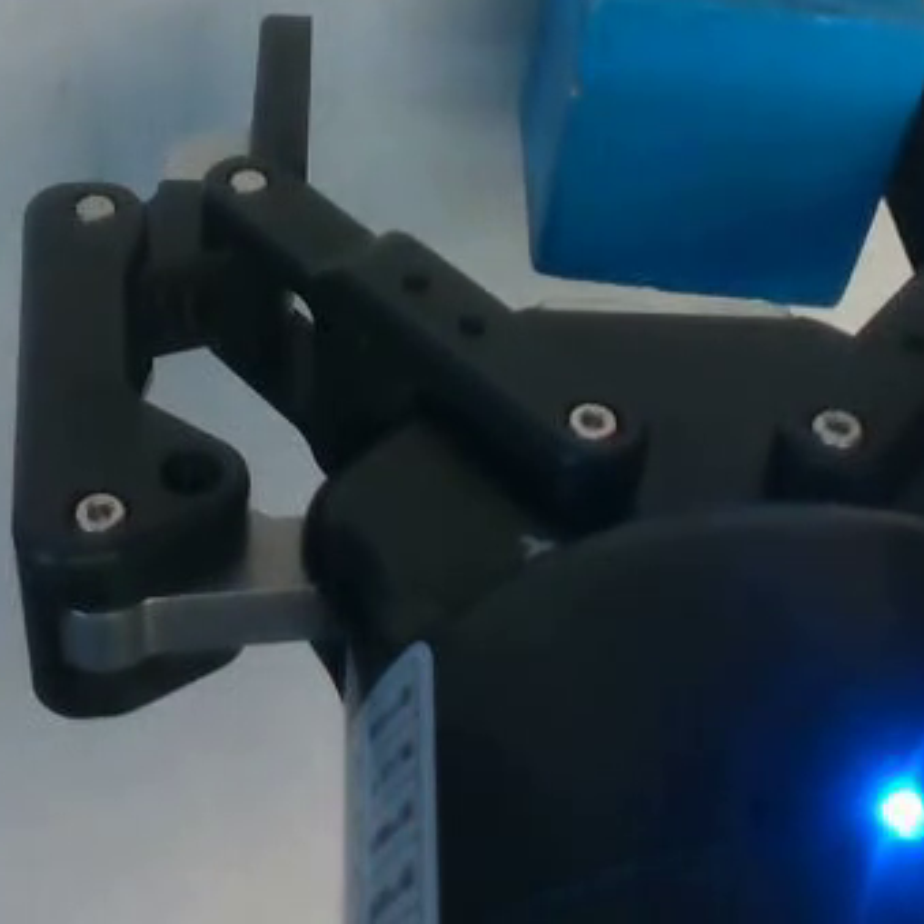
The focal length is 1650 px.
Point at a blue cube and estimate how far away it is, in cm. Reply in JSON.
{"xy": [740, 39], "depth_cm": 22.7}
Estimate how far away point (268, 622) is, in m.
0.15
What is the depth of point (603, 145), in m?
0.24
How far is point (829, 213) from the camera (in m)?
0.24
